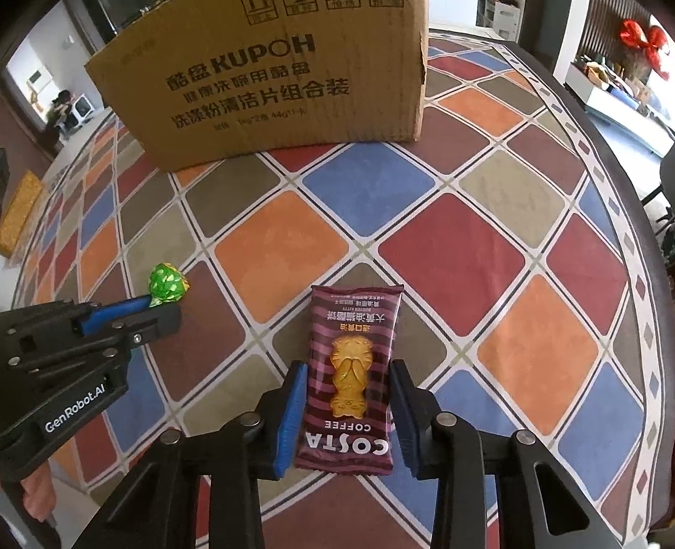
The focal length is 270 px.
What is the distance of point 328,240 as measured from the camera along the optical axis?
157 mm

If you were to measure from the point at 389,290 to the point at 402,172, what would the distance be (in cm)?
8.8

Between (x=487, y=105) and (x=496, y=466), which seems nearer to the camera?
(x=496, y=466)

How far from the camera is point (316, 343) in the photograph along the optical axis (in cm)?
12.2

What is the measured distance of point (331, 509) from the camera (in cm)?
9.6

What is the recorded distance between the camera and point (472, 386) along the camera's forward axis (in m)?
0.11

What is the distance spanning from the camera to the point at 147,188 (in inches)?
8.58

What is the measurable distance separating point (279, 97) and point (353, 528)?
24.8cm

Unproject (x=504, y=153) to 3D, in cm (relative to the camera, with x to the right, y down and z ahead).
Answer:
(12.8, -9.7, 17.0)

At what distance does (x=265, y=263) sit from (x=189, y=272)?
0.06 metres

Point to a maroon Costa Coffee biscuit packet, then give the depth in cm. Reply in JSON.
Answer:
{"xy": [350, 370], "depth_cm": 11.4}

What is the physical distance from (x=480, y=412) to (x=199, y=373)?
15.1 cm

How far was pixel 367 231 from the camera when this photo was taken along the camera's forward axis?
6.14 inches

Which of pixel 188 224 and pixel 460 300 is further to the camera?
pixel 188 224

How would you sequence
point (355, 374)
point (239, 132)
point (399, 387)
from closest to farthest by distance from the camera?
point (399, 387), point (355, 374), point (239, 132)

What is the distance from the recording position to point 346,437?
10.3 cm

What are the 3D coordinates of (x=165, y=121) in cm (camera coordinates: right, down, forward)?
(-13.2, -12.0, 15.6)

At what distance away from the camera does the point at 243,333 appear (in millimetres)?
142
